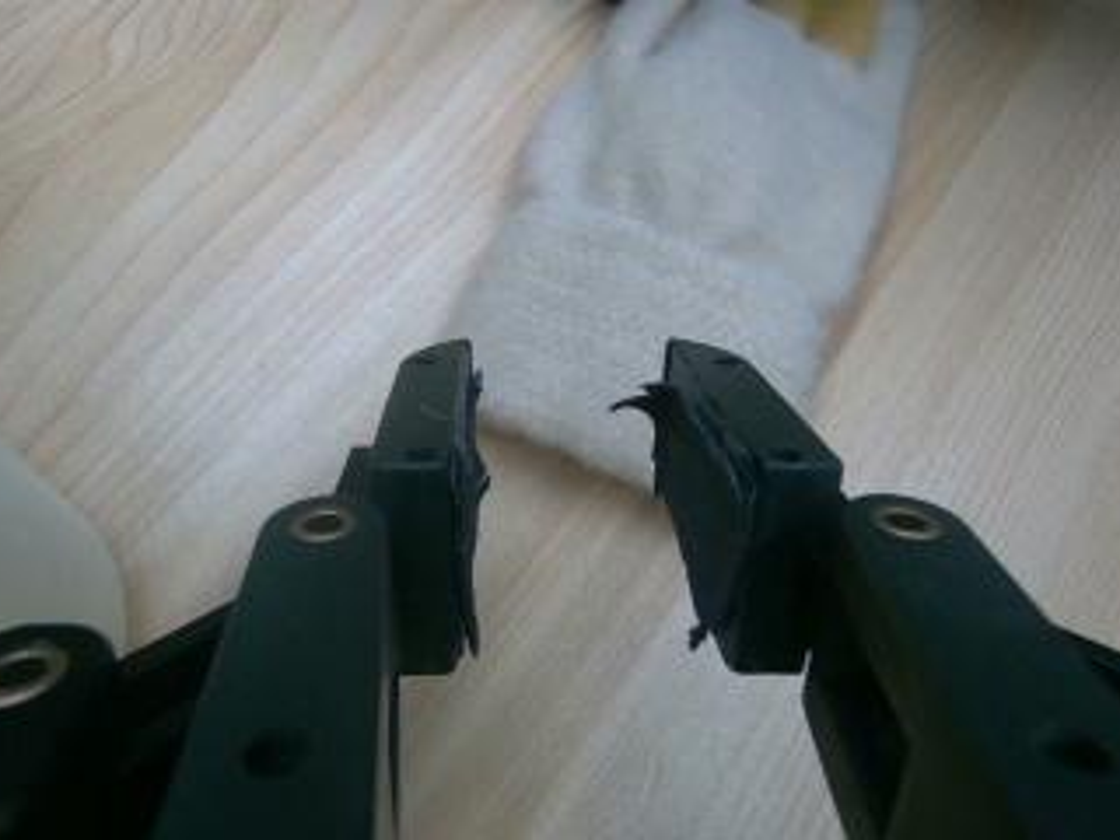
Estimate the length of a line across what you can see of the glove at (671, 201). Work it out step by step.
Real size ~ 8.6 cm
Opposite edges: (530, 142), (857, 278)
Size in the image = sqrt((857 - 530)**2 + (278 - 142)**2) = 354 px
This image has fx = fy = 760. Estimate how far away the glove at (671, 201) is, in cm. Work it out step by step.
Depth = focal length * real size / size in the image = 760 * 8.6 / 354 = 18.5 cm
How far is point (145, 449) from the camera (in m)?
0.16
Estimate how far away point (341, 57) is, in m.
0.21
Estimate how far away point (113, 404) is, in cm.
16.0
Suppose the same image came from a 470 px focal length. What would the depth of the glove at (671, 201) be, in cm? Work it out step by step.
Depth = focal length * real size / size in the image = 470 * 8.6 / 354 = 11.4 cm
